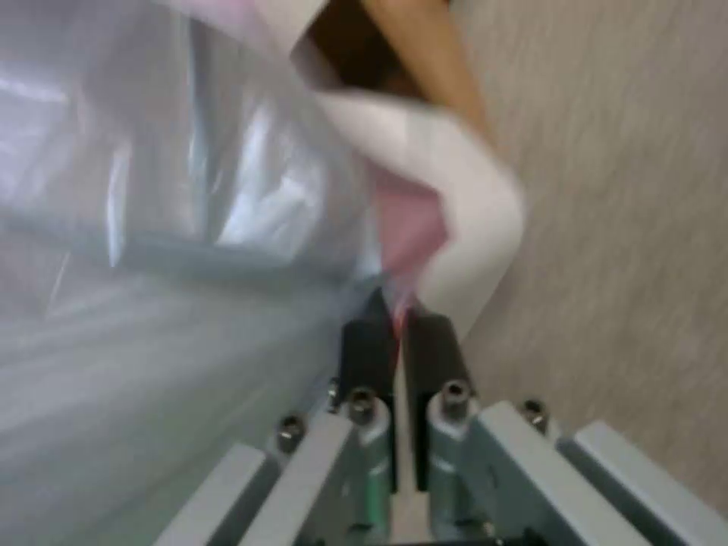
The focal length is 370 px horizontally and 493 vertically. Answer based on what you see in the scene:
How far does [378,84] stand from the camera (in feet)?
1.890

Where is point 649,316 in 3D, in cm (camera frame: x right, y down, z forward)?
(25.1, 2.8, 32.5)

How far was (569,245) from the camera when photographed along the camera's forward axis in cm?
38.5

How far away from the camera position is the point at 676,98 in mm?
355

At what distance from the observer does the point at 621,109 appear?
15.22 inches

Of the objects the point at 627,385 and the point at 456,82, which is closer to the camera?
the point at 627,385

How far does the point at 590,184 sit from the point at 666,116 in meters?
0.078

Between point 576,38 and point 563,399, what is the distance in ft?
1.061

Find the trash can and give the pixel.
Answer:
[471, 219]

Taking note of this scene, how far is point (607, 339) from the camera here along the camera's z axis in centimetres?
34.2

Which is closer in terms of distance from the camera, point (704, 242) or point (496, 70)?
point (704, 242)

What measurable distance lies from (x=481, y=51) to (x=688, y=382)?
0.400 m

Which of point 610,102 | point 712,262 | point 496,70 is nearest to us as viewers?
point 712,262

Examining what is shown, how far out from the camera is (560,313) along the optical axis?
1.227 feet

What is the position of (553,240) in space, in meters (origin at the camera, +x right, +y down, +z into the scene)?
(0.202, -0.028, 0.398)

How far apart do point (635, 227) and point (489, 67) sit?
0.264m

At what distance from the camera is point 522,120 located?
46.1 cm

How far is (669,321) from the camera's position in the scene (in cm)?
31.5
